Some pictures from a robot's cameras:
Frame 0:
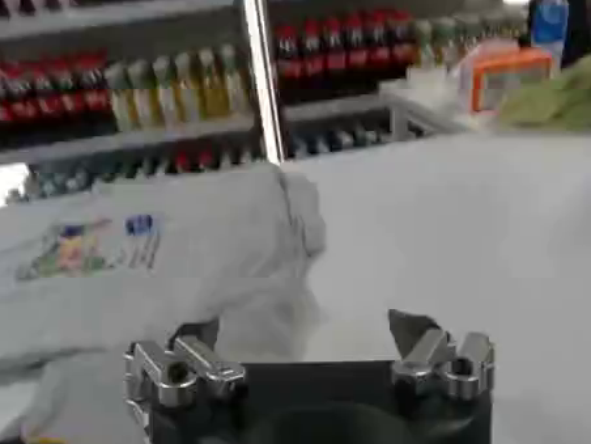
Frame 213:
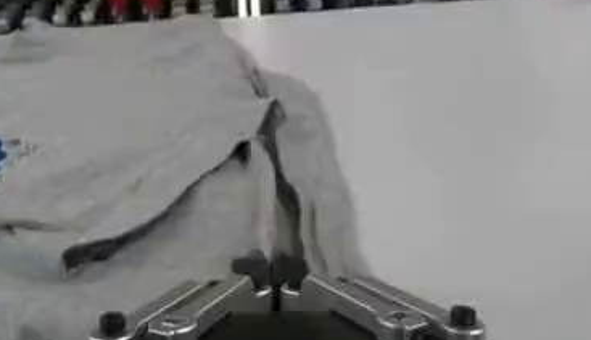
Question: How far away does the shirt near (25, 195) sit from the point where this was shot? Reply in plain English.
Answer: Its depth is about 27.9 centimeters.

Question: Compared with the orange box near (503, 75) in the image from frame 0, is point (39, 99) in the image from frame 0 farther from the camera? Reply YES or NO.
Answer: YES.

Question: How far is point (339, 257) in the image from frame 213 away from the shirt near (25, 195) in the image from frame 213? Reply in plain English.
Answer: Best guess: 17.1 centimeters.

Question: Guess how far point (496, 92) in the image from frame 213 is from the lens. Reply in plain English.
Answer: The depth is 39.7 centimeters.

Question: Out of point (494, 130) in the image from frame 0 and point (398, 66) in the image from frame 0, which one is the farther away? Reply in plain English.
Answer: That would be point (398, 66) in the image from frame 0.

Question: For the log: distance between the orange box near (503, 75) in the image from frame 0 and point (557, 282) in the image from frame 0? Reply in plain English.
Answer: roughly 56.3 centimeters

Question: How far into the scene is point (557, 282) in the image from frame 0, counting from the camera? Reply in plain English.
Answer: That's 31.1 centimeters.

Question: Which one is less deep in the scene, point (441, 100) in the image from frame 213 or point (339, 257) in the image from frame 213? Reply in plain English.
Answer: Going with point (339, 257) in the image from frame 213.

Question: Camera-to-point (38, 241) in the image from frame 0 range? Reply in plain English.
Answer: Maybe 44.3 centimeters.

